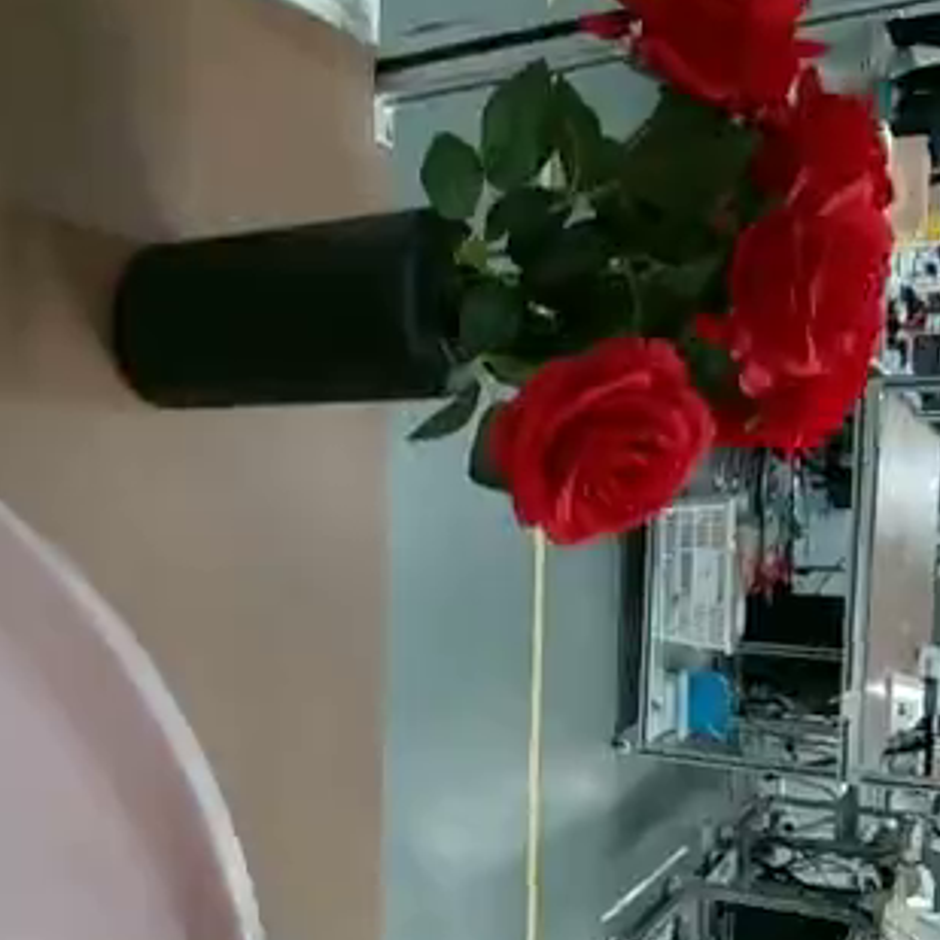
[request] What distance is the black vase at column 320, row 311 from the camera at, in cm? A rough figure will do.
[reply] I'd say 58 centimeters.
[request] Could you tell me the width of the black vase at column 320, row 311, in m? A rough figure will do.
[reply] Around 0.09 meters, I'd say.
